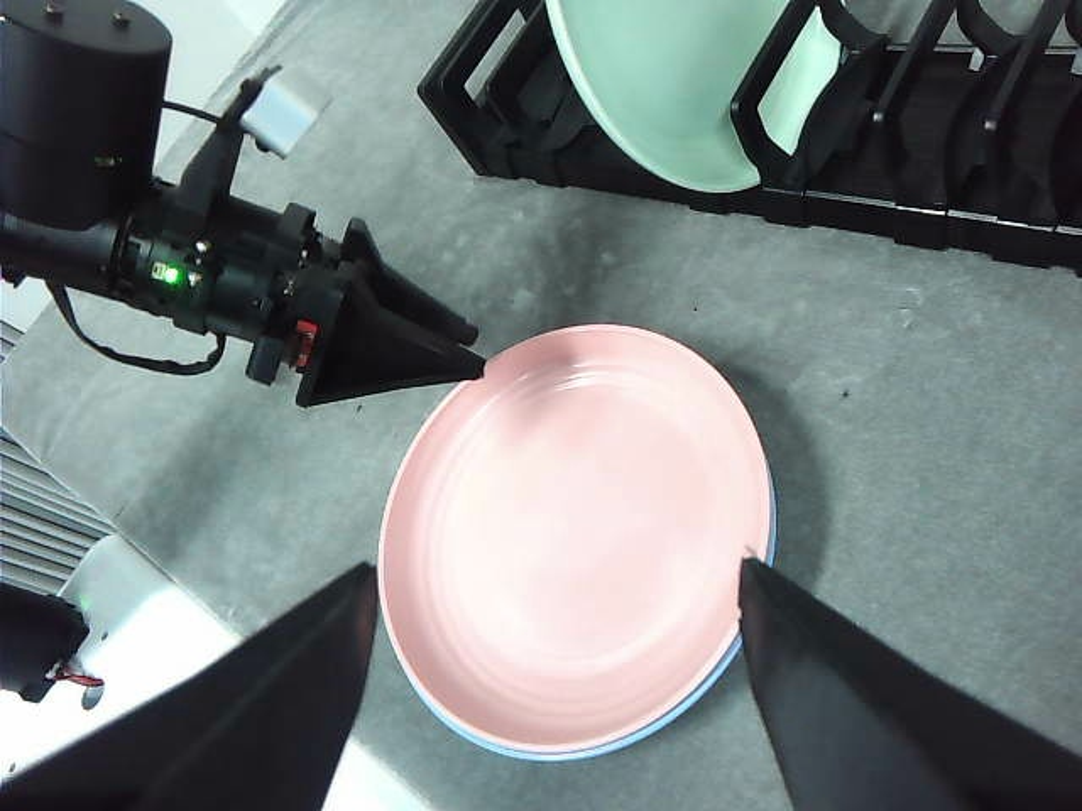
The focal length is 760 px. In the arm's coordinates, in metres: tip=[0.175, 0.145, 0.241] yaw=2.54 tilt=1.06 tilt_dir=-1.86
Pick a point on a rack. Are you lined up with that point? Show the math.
Rack: pixel (947, 203)
Going straight down, the gripper lands at: (841, 788)
Offset right in the picture ≈ 0.100 m
Offset up in the picture ≈ 0.231 m
Picture right, in the arm's axes = (cos(yaw), sin(yaw)) = (cos(2.54), sin(2.54)) = (-0.824, 0.566)
Picture up, in the arm's axes = (-sin(yaw), cos(yaw)) = (-0.566, -0.824)
Move = offset right × picture right + offset up × picture up = 0.100 × (-0.824, 0.566) + 0.231 × (-0.566, -0.824) = (-0.213, -0.134) m
Goal = tip + move = (0.175, 0.145) + (-0.213, -0.134) = (-0.038, 0.011) m
Length of the move = √((-0.213)² + (-0.134)²) = 0.252 m
Lined up (within 0.02 m)? 0.252 ≥ 0.02, so no
